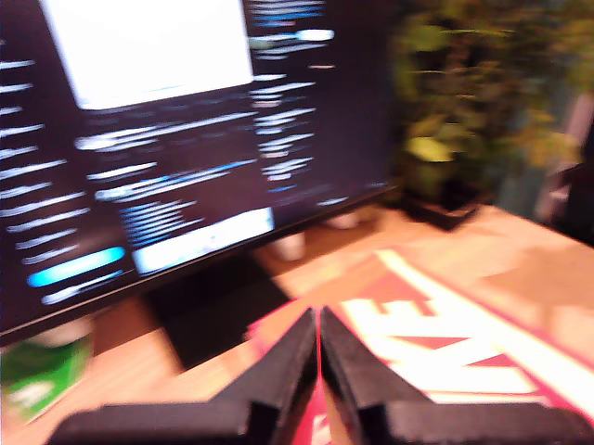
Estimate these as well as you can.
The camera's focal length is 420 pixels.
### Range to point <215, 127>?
0.425 m.

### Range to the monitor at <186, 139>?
0.415 m.

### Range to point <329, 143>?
0.504 m.

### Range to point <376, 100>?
0.515 m.

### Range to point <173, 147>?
0.412 m.

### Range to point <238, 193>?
0.468 m.

